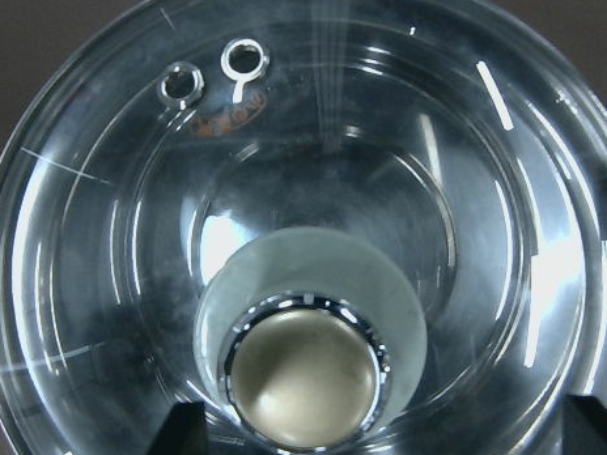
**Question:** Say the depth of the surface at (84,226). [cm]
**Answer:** Roughly 24.2 cm from the viewpoint.

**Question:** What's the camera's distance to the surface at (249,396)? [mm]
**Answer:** About 154 mm.

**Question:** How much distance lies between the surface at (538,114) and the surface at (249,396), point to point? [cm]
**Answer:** That's roughly 13.9 cm.

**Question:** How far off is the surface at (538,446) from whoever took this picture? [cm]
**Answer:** Its depth is about 23.3 cm.

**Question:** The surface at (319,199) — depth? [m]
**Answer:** I'd say 0.300 m.

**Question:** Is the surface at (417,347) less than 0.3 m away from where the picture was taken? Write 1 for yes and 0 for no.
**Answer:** 1

